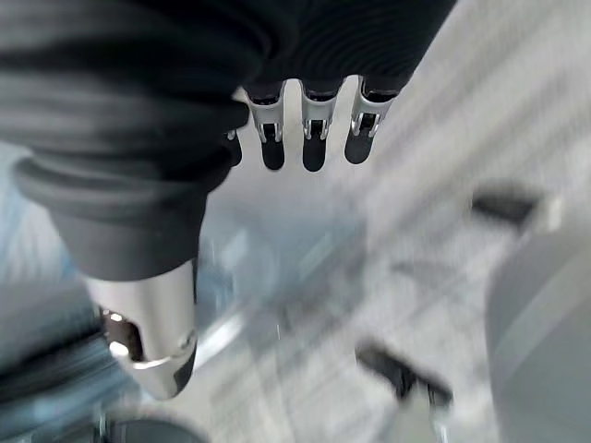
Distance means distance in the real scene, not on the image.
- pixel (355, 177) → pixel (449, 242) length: 22 cm
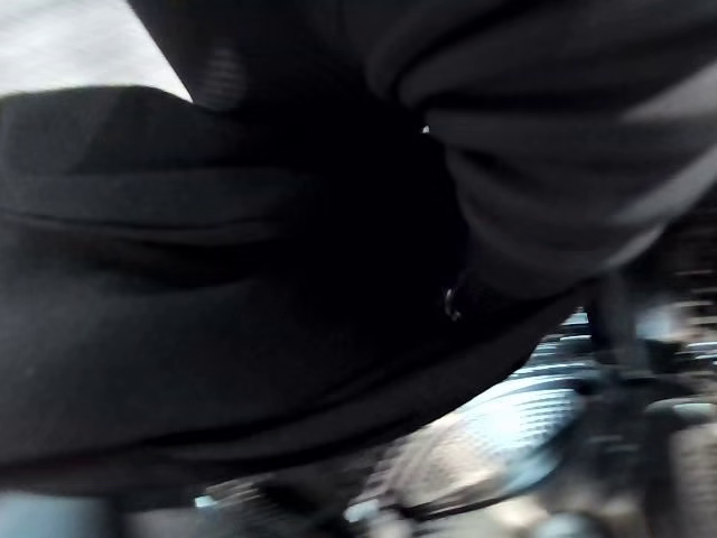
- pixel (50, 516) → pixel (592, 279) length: 18 cm
